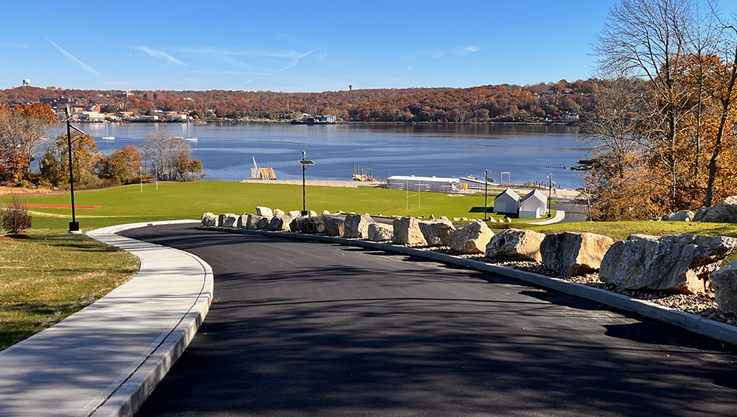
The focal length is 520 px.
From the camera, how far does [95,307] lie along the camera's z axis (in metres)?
8.55

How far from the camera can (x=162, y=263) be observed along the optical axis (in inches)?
555

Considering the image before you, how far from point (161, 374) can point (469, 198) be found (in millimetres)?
60486

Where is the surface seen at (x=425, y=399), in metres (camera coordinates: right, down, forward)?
(0.57, 1.88, 5.14)

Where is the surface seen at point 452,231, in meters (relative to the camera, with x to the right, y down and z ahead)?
(2.34, 0.65, 14.51)

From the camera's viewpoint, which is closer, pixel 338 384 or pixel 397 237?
pixel 338 384

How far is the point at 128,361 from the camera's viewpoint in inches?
237

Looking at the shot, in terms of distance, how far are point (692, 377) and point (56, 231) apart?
2964 cm

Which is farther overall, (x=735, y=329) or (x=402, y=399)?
(x=735, y=329)

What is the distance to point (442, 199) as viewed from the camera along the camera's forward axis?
61.6 m

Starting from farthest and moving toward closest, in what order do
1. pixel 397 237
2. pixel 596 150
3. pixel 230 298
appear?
pixel 596 150, pixel 397 237, pixel 230 298

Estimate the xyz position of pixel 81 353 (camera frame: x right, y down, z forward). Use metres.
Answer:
(-3.46, 1.75, 6.27)

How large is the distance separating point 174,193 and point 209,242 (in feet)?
130

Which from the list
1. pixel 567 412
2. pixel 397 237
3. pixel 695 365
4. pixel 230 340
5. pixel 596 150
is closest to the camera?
pixel 567 412

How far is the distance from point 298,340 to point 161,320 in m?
2.29

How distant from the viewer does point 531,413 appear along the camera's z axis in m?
4.86

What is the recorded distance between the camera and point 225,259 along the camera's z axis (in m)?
15.3

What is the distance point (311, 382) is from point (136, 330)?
10.2ft

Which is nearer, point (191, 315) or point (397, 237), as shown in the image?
point (191, 315)

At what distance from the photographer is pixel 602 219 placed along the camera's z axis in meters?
27.3

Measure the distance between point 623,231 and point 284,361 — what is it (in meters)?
9.36

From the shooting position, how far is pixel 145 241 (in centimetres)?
2239

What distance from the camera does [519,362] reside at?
6.02 meters
